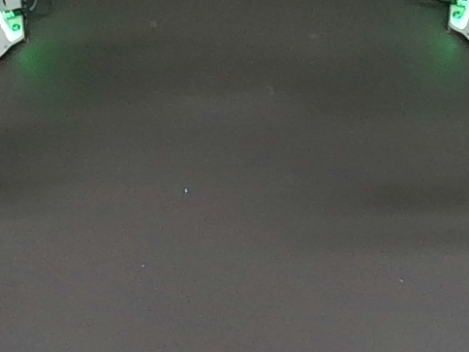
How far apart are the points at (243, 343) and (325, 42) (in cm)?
61.6
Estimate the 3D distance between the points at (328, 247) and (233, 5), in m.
0.545
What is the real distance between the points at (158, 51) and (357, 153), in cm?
44.0
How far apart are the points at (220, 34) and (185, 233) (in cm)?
42.4
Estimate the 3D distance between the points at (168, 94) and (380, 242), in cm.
49.0
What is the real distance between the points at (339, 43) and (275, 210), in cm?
37.9
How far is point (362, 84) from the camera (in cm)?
121.5
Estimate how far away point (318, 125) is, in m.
1.189
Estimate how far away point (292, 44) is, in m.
1.241
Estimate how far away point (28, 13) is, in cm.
130.2
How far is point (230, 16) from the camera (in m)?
1.270
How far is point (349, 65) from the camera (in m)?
1.232
